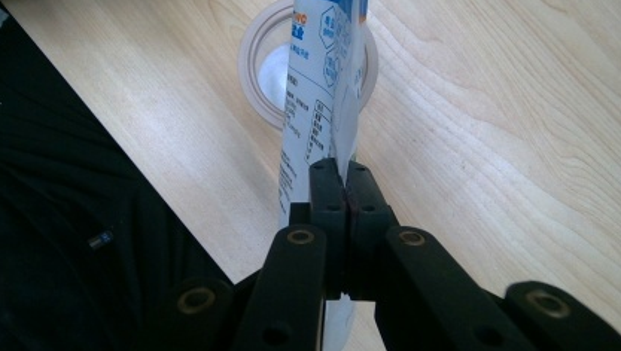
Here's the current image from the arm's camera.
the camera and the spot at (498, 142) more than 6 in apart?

Yes.

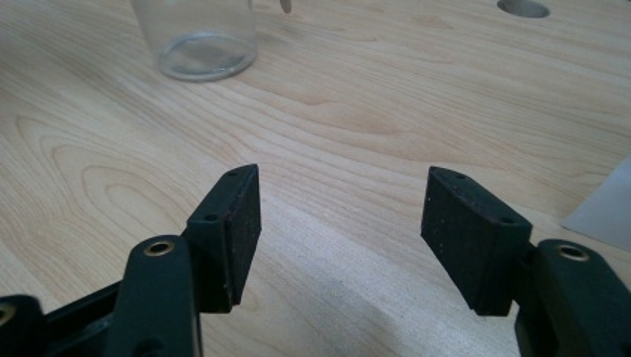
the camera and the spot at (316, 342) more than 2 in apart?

Yes.

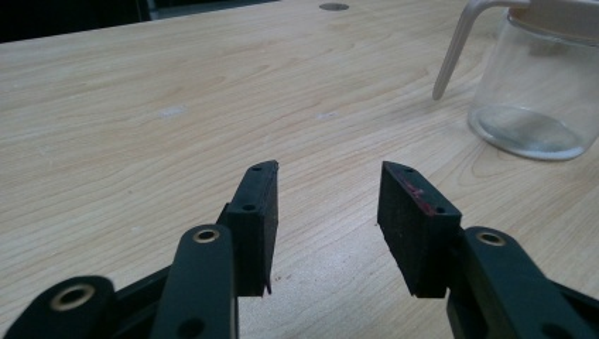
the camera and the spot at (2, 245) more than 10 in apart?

No.

